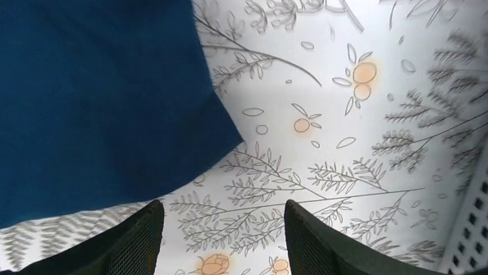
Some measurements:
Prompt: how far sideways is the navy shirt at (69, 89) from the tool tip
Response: left: 7.5 cm

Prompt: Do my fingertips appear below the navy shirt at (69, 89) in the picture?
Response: yes

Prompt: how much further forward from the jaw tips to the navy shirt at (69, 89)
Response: around 4.7 cm

